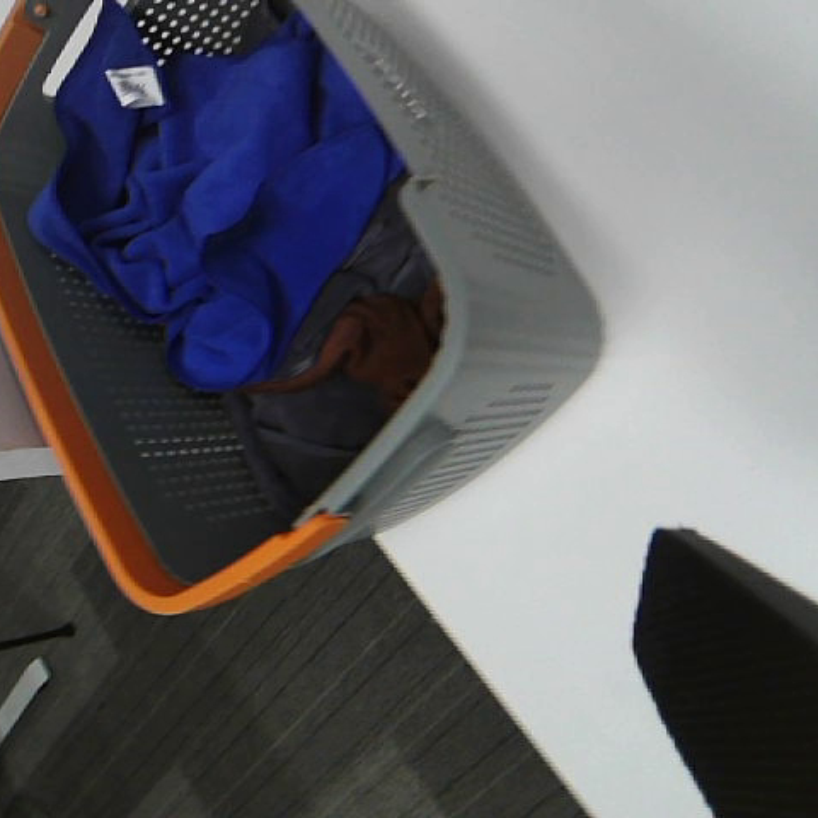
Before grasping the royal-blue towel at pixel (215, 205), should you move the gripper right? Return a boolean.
False
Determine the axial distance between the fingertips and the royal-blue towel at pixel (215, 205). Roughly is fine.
Roughly 44cm
